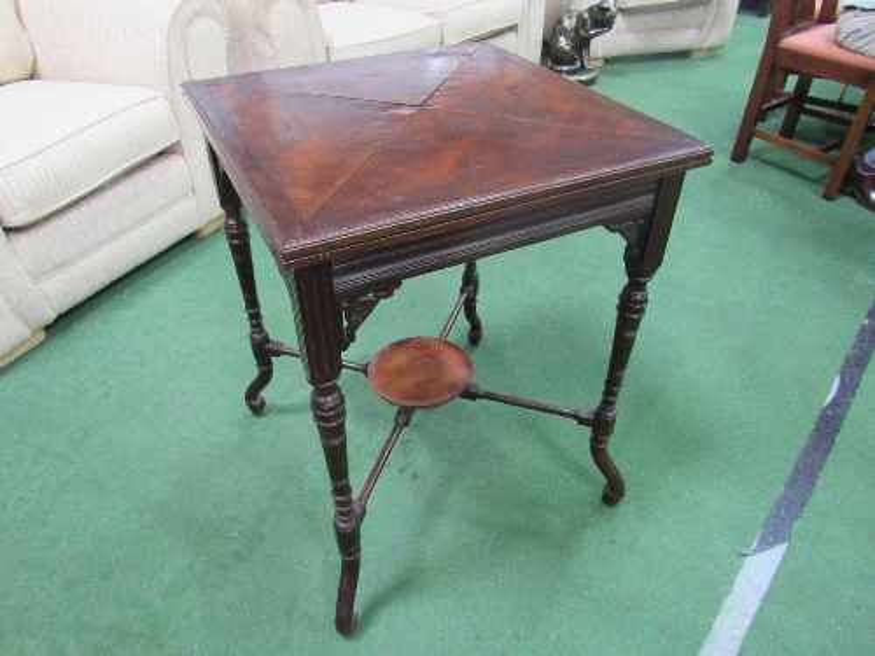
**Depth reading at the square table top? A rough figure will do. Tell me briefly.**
It's 119 centimeters away.

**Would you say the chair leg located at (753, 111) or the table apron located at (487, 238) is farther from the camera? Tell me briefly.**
The chair leg is further.

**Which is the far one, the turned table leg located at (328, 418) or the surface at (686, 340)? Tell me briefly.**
The surface at (686, 340) is the farther one.

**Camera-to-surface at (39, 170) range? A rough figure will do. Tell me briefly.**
The camera is 184 centimeters from the surface at (39, 170).

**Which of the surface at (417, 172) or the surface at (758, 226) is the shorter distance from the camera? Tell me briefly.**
The surface at (417, 172) is closer to the camera.

